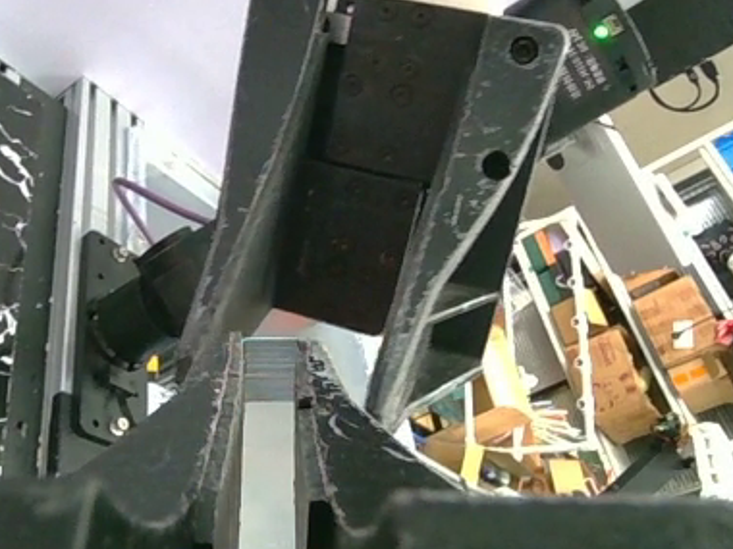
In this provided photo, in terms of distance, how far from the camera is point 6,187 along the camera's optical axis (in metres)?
0.594

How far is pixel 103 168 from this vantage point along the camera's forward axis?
716mm

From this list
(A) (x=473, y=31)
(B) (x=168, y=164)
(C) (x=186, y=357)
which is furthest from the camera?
(B) (x=168, y=164)

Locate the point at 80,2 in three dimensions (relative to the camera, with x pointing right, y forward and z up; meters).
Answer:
(-0.275, 0.690, 0.262)

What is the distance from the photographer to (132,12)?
2.355 ft

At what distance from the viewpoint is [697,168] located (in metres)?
4.235

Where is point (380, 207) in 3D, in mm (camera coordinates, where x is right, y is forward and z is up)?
(4, 230, 20)

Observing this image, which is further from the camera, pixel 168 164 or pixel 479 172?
pixel 168 164

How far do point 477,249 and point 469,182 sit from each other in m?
0.032

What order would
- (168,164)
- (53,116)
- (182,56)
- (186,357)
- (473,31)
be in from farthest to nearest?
(168,164)
(182,56)
(53,116)
(473,31)
(186,357)

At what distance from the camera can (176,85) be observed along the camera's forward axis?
0.810 metres

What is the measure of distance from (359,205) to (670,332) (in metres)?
4.101

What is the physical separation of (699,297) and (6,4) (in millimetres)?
3888

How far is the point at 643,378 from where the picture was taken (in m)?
4.072

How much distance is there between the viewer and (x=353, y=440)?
0.094 metres

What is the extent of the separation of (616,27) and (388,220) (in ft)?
0.383

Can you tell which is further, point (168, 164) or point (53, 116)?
point (168, 164)

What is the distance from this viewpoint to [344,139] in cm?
22.7

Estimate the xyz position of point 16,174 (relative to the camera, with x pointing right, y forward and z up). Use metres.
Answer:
(-0.299, 0.611, 0.086)

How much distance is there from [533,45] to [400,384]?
97 mm

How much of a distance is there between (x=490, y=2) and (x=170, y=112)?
2.198ft

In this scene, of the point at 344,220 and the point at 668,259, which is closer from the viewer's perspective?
the point at 344,220

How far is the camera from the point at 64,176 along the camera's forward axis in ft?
2.198
